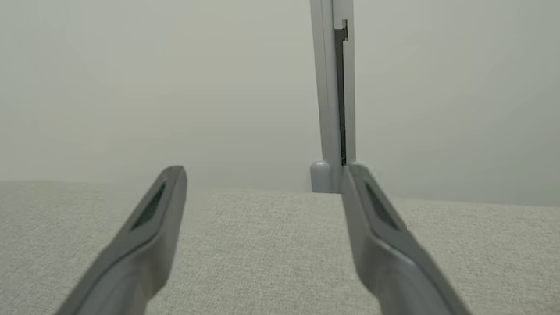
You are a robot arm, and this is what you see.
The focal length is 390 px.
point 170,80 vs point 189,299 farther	point 170,80
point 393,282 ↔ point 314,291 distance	0.21 m
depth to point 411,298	0.07 m
